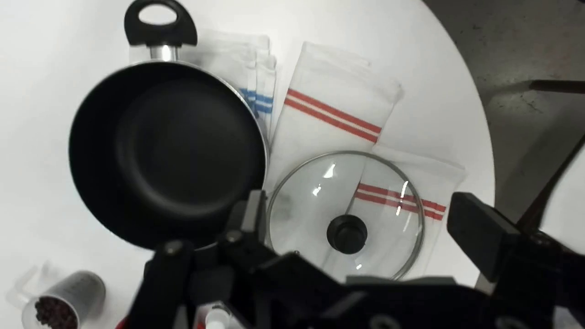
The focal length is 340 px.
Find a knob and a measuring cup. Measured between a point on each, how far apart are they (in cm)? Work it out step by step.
Knob: at (347, 234), depth ≈ 47.4 cm
Measuring cup: at (87, 290), depth ≈ 52.1 cm
Gap in the image plane ≈ 40.8 cm
Depth gap = 52.1 - 47.4 = 4.7 cm
Distance = √(gap in the image plane² + depth gap²) = √(40.8² + 4.7²) = 41.1 cm
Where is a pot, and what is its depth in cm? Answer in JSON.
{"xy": [182, 141], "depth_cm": 49.8}
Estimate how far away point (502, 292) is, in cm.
8.5
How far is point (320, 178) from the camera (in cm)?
51.8
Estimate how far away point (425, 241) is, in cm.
53.1
